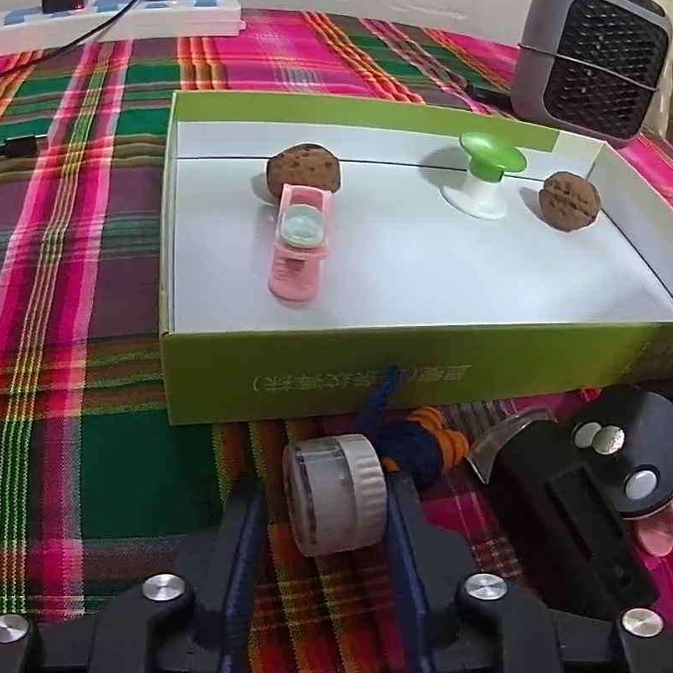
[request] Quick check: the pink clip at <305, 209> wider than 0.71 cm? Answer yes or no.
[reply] yes
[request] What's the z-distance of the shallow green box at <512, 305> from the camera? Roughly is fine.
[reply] 19 cm or so.
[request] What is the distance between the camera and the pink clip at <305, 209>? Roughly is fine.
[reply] Roughly 17 cm from the viewpoint.
